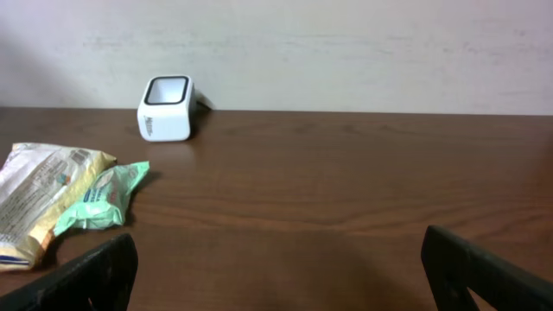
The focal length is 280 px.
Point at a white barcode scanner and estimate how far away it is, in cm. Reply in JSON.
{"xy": [168, 104], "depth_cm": 48.0}
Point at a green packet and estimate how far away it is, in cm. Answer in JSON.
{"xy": [97, 212], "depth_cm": 30.4}
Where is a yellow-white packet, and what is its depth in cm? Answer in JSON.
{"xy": [48, 173], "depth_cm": 32.9}
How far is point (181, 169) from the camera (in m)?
0.424
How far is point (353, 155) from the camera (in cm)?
44.7
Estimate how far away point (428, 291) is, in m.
0.250
